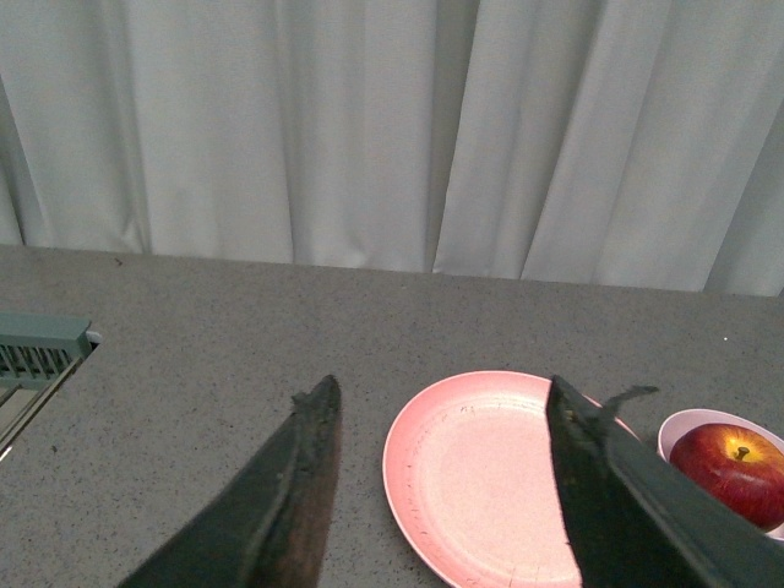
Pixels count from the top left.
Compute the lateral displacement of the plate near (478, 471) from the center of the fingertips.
Lining my fingers up with the plate near (478, 471) takes a sideways move of 6.4 cm right.
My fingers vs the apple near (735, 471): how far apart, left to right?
For the fingers to line up with the apple near (735, 471), the hand should shift 24.2 cm right.
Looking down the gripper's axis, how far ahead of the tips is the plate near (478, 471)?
The axial distance from the jaws to the plate near (478, 471) is 20.8 cm.
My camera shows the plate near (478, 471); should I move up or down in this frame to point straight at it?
To be aimed dead at the plate near (478, 471), I should move in my camera view down.
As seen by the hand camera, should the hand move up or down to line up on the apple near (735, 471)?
To point right at the apple near (735, 471), the image-frame shift for the gripper is down.
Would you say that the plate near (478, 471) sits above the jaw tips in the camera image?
No.
